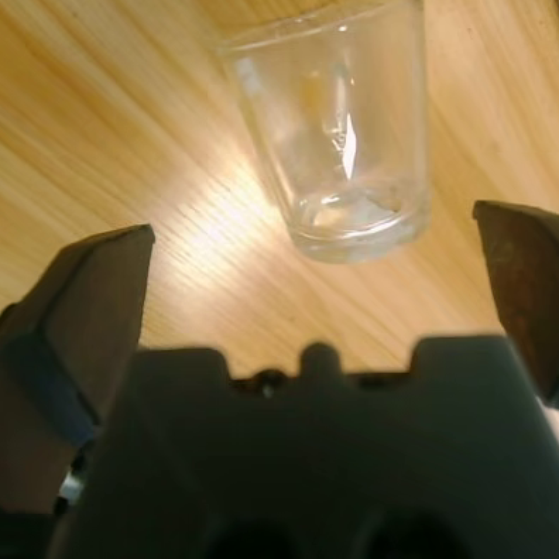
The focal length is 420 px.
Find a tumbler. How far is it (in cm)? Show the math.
Pixel: (338, 122)
Endpoints: (317, 10), (385, 252)
Size in the image = sqrt((385 - 317)^2 + (252 - 10)^2) = 251 px
Real size ≈ 12.8 cm
Distance = focal length * real size / size in the image = 420 * 12.8 / 251 = 21.4 cm
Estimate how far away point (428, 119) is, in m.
0.214
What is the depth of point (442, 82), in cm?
20.8
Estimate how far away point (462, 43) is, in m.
0.202
